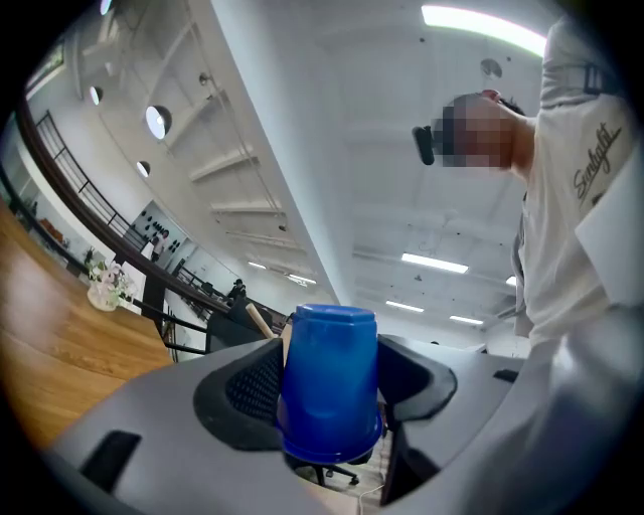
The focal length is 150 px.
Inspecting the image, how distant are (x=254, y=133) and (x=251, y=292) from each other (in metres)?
7.227

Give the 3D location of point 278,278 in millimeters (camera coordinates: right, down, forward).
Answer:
(-2232, 922, 7273)

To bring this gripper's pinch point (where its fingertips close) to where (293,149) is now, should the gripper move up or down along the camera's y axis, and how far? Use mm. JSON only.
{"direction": "up", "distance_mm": 1158}

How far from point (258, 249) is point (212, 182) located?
3.336m

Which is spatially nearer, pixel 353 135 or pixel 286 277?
pixel 353 135

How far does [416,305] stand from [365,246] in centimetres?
369.0

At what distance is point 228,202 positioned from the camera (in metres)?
4.857

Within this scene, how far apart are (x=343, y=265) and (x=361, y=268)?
1.360 m

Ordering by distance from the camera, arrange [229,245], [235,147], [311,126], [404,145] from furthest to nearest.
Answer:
1. [229,245]
2. [235,147]
3. [404,145]
4. [311,126]

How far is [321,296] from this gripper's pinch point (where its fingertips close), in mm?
6693

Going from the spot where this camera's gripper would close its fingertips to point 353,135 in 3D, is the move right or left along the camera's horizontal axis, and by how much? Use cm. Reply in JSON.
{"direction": "right", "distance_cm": 47.9}

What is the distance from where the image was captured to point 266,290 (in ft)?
22.971

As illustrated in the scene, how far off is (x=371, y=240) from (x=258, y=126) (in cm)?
346.0

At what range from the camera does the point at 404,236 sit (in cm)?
330.5

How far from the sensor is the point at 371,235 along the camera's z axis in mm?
3693

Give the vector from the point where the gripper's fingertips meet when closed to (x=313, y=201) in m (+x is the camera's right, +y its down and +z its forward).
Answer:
(-0.138, -0.798, 1.766)

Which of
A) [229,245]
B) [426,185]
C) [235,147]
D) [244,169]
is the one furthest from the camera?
[229,245]

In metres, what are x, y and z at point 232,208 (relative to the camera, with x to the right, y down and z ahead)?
(-3.144, -1.767, 4.676)

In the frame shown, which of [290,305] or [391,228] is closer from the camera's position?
[391,228]

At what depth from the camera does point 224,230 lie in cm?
650.7

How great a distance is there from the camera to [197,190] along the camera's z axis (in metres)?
4.810

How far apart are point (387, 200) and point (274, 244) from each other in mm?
4224

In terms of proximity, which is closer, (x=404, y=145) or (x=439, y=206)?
(x=404, y=145)

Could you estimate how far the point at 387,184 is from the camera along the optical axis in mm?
2526

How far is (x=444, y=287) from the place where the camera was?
155.96 inches

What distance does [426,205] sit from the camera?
8.217 feet

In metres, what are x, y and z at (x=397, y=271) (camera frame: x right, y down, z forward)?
(2.226, 0.349, 4.276)
